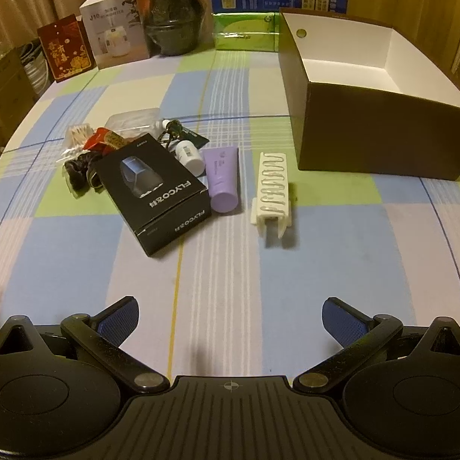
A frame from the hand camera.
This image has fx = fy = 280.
Should I advise someone starting from the white comb-like clip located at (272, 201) to search to the left in the image for the white bottle located at (186, 152)?
Options: yes | no
Answer:
yes
If this image were mirrored left-to-right, would the white bottle located at (186, 152) then be to the right or left of the white comb-like clip?
Options: right | left
Answer:
right
